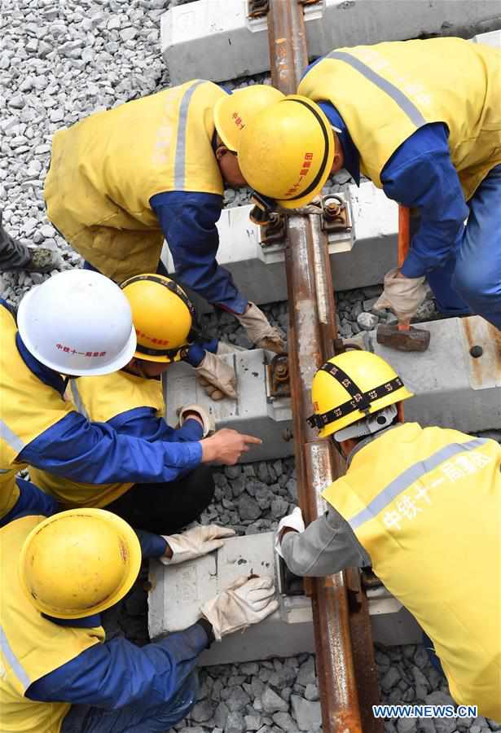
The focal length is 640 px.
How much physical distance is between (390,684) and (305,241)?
2.49 meters

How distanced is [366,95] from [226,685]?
2.99m

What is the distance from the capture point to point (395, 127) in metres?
2.72

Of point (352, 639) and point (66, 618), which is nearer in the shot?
point (66, 618)

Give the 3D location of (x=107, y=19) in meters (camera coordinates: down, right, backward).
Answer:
(-3.09, -1.27, -5.71)

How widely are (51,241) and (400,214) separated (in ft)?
9.10

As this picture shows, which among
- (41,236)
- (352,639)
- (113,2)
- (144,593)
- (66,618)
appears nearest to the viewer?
(66,618)

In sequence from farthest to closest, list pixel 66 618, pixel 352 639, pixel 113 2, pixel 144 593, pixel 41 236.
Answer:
pixel 113 2 > pixel 41 236 > pixel 144 593 > pixel 352 639 > pixel 66 618

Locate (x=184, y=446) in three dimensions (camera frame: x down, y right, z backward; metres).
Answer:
(0.39, -0.32, -3.13)

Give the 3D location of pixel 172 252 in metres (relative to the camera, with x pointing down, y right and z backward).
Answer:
(-0.59, -0.41, -3.33)

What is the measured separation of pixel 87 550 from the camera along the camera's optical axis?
2512 millimetres

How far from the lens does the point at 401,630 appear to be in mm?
3213

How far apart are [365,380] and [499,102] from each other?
1466 mm

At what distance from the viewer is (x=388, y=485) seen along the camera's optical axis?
2.28m

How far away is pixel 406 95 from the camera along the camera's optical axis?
2744 mm

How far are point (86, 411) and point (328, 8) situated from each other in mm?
3628

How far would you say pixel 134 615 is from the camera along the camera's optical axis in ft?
11.9

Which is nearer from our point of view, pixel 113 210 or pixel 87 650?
pixel 87 650

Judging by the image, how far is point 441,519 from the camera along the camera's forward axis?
2191 millimetres

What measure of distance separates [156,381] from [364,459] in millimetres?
1420

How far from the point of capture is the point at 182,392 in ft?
12.8

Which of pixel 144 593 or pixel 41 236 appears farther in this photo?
pixel 41 236

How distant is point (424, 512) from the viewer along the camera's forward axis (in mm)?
2207
